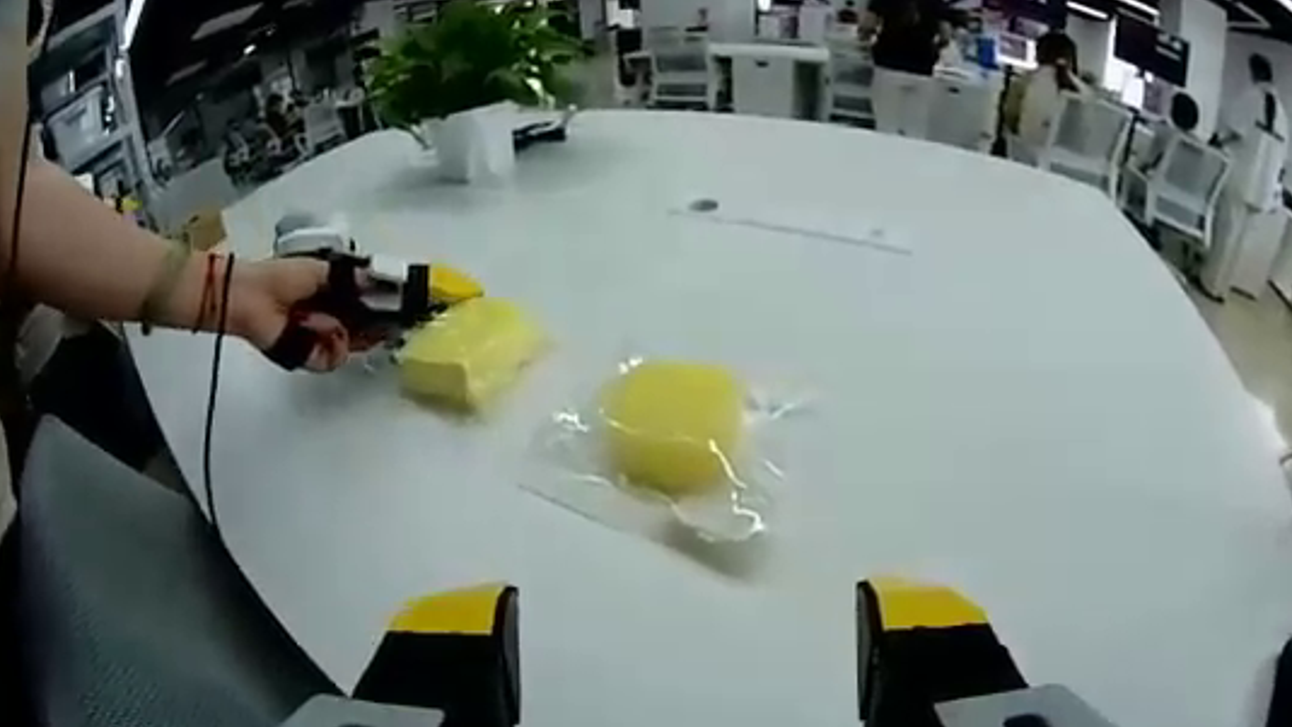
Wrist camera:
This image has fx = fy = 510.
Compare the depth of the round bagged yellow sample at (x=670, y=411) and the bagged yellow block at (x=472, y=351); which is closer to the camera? The round bagged yellow sample.
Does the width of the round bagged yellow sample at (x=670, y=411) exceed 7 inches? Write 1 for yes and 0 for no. 0
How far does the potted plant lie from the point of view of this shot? 24.9 inches.
